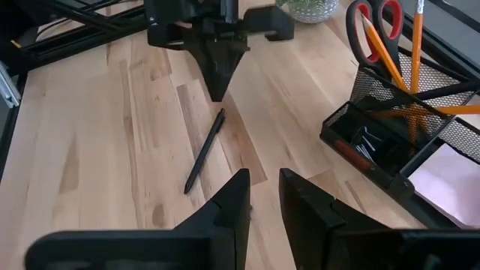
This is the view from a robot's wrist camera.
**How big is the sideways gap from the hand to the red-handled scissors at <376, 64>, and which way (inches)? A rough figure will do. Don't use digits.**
Right by five inches

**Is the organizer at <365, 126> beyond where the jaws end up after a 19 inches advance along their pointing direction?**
No

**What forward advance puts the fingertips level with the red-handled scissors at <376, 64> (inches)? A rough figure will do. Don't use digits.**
Seven inches

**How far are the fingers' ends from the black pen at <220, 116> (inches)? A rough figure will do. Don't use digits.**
Eleven inches

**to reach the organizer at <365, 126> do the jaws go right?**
Yes

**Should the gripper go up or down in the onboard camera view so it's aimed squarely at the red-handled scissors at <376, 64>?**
Up

